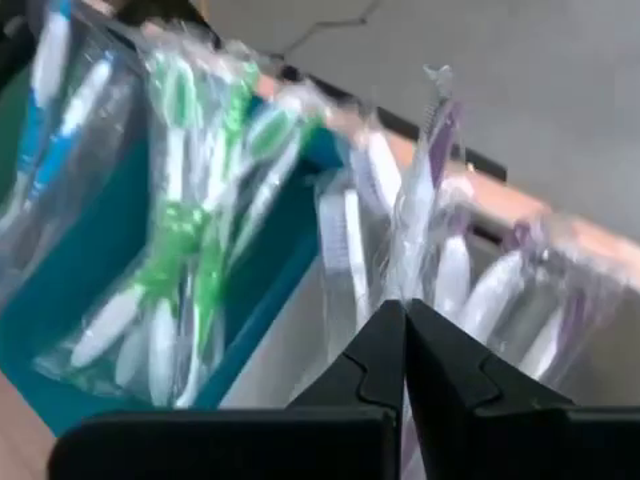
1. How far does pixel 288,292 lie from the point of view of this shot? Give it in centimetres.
19.5 centimetres.
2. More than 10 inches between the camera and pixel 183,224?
Nope.
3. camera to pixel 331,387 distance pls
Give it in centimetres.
6.3 centimetres.
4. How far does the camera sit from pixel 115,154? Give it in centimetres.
32.7 centimetres.
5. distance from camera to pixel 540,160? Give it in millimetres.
1096 millimetres.
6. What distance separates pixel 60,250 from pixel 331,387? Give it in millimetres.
229 millimetres.
